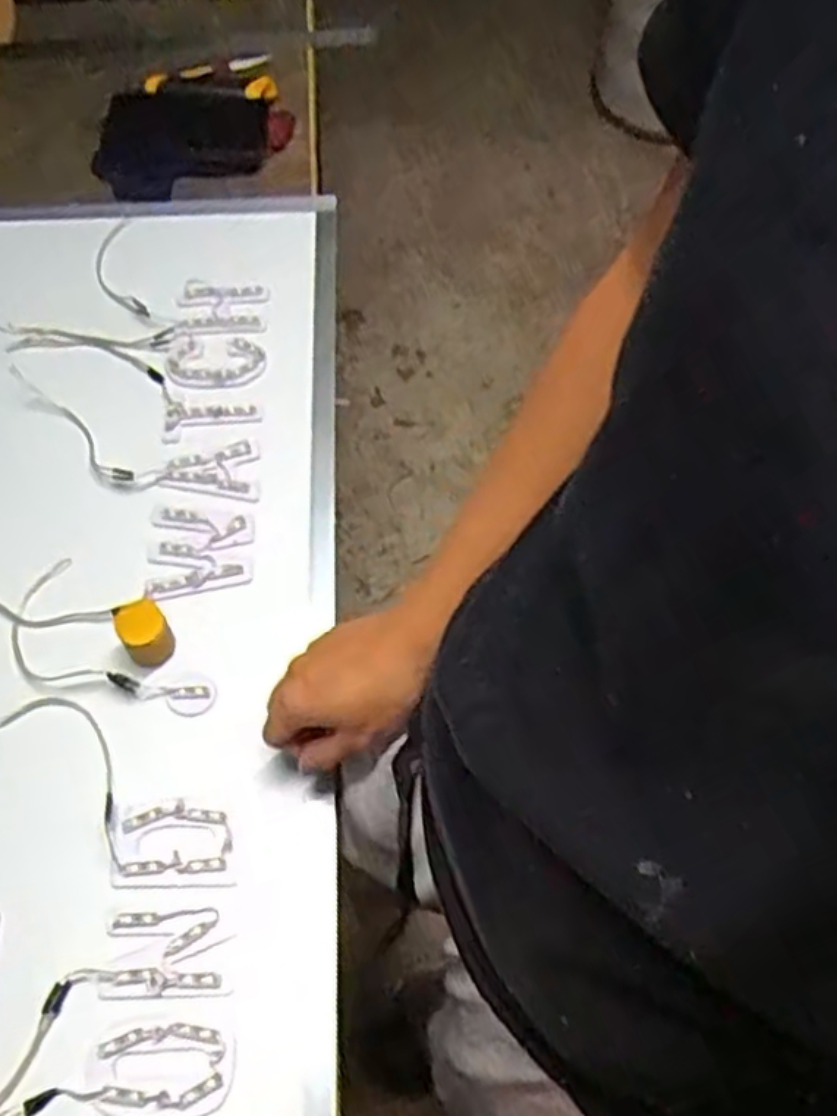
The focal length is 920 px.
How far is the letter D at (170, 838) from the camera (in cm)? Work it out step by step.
Edges: (107, 841), (234, 841)
Real span ≈ 8.1 cm
Apparent span = 234 - 107 = 127 px
Distance from the camera = focal length * real span / apparent span = 920 * 8.1 / 127 = 58.7 cm
